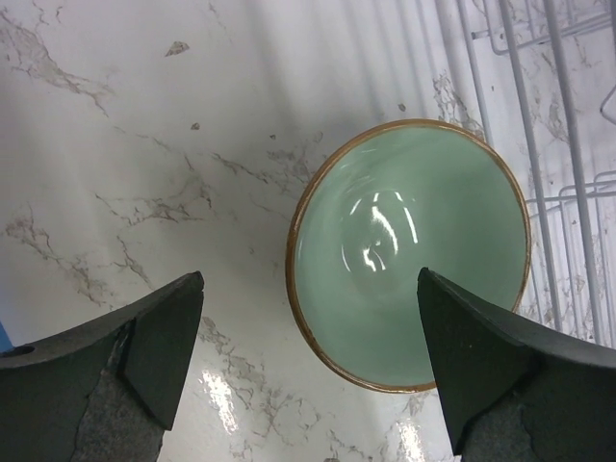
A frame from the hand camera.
The z-distance from the camera to point column 534, row 334 is 8.3 centimetres.
Along the camera's viewing axis, point column 557, row 25 is 24.9 centimetres out.
A straight line from point column 534, row 334 to point column 557, row 25 would be 25.8 centimetres long.
The camera is separated from point column 511, row 403 by 7.8 centimetres.
Along the camera's viewing axis, point column 468, row 59 is 23.2 centimetres out.
Point column 137, row 129 has a depth from the camera of 18.3 centimetres.
In camera coordinates, point column 168, row 277 has a depth of 19.4 centimetres.
Point column 498, row 192 appears at a camera distance of 17.8 centimetres.
